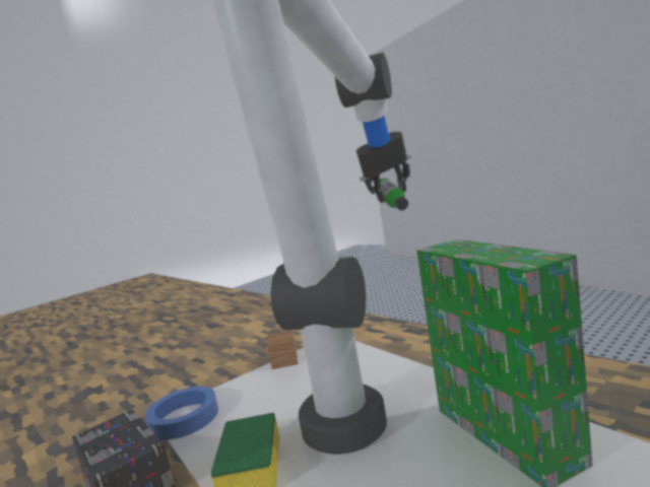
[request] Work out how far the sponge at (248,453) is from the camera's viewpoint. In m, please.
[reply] 0.482
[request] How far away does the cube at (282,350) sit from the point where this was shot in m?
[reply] 0.759
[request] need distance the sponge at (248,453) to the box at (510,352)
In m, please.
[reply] 0.300
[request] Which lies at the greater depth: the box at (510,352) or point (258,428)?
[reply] point (258,428)
